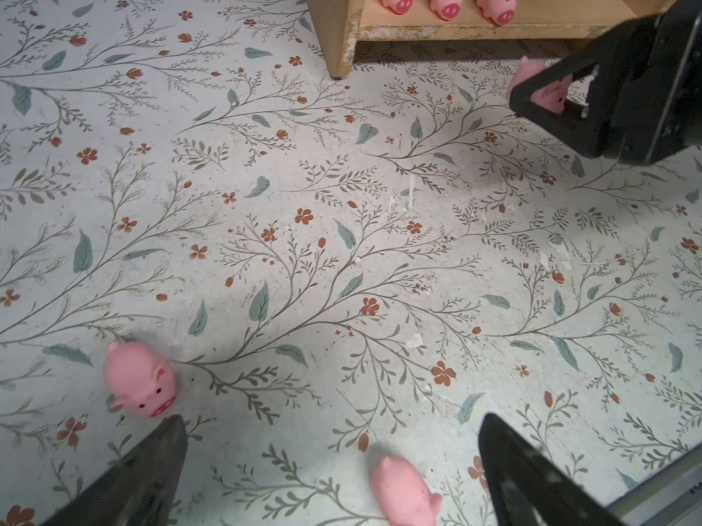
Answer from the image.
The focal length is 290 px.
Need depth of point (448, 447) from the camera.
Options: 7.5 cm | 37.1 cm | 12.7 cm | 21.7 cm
21.7 cm
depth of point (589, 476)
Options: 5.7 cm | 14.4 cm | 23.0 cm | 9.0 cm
23.0 cm
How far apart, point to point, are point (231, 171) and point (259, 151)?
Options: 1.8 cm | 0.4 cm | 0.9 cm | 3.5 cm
3.5 cm
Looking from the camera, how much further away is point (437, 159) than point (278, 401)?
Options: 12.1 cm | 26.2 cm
12.1 cm
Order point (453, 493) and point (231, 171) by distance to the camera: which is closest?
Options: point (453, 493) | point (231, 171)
point (453, 493)
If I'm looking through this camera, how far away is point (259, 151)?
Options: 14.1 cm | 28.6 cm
28.6 cm
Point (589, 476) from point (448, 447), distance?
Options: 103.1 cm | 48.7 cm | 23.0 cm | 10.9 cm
10.9 cm
